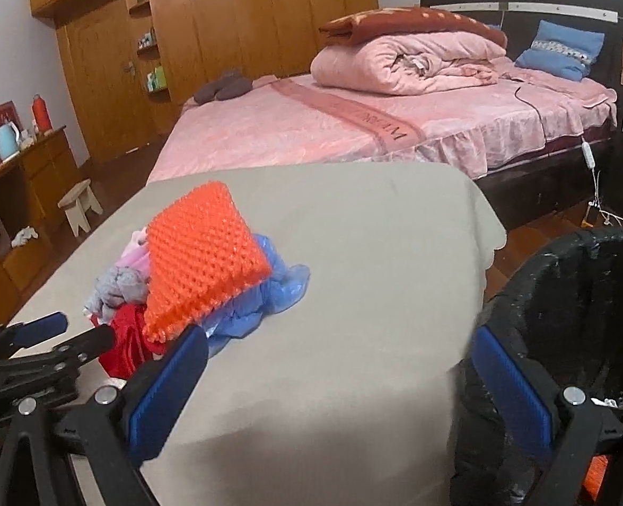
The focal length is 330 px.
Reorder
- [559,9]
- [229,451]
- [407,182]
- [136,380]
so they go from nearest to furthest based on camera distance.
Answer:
[136,380]
[229,451]
[407,182]
[559,9]

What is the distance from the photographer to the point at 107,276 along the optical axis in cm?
25.6

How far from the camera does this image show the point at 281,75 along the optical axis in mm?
2887

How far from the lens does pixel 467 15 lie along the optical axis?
161.9 cm

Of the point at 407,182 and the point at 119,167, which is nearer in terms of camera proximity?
the point at 407,182

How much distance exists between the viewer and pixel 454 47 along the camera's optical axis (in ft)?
3.096

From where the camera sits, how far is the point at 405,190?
0.374 metres

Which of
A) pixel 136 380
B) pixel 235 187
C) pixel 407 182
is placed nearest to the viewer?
pixel 136 380

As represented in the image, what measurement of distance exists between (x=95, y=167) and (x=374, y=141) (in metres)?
3.765

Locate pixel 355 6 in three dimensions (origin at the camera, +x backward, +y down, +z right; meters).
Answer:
(-2.626, -2.541, 0.394)

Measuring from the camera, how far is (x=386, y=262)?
0.285 metres

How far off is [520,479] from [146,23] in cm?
368.1

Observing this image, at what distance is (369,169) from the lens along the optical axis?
43.2cm

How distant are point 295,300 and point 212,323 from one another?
0.074 meters

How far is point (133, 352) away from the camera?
22.1 centimetres

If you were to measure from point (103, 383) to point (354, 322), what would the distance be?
22.4 cm

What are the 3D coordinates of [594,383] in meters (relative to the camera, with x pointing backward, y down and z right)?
(-0.235, 0.152, 0.308)

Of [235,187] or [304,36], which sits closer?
[235,187]

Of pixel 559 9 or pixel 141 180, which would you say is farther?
pixel 141 180

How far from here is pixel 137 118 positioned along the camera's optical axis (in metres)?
3.061

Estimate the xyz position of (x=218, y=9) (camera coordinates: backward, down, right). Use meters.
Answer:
(-2.329, -2.252, -0.938)

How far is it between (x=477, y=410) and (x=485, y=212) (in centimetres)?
32.3

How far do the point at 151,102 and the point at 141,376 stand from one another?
140.41 inches
